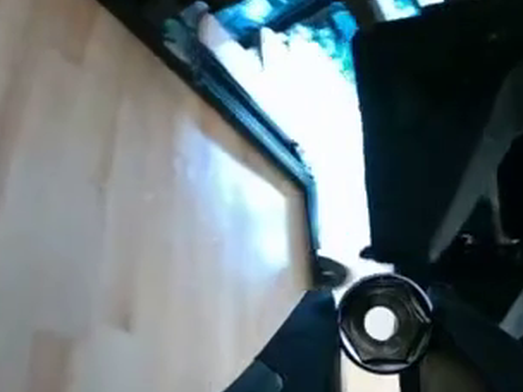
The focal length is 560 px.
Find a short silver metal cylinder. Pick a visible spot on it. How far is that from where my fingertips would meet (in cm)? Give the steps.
Where the fingertips would meet: at (382, 310), depth: about 10.9 cm
Short silver metal cylinder: at (384, 355), depth: about 9.6 cm
Forward = object depth - fingertip depth = 9.6 - 10.9 = -1.3 cm
Right of the fingertips: about -0.1 cm
Down from the fingertips: about 0.5 cm
Straight-line distance = sqrt(forward^2 + right^2 + down^2) = sqrt((-1.3)^2 + (-0.1)^2 + 0.5^2) = 1.4 cm
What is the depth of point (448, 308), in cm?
9.4
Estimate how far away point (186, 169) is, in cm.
60.8
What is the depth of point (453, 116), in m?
0.130
